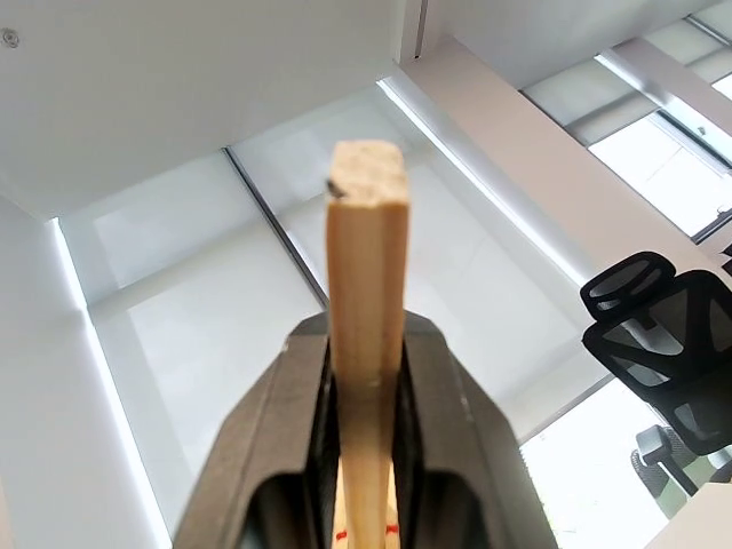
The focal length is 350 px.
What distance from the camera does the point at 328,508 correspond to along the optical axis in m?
0.067

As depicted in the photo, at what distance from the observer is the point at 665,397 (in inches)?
47.18

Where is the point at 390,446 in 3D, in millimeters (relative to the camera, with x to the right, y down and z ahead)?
(6, 35, 79)

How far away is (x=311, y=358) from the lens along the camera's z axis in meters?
0.069

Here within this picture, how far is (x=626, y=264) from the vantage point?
131.7 cm

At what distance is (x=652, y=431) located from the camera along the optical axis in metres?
1.075

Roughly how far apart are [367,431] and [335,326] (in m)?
0.028

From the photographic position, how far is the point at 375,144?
0.073m

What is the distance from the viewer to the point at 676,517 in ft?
1.781

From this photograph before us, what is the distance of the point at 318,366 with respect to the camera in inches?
2.63

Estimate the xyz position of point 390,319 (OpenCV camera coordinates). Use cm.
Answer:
(0.5, 0.4, 6.2)

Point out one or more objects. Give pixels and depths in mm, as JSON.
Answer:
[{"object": "pale square-ended wooden bar", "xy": [367, 343], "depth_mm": 64}]

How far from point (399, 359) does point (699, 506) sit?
0.762 meters

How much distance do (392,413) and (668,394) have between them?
5.147 ft

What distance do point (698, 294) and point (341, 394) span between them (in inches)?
65.74
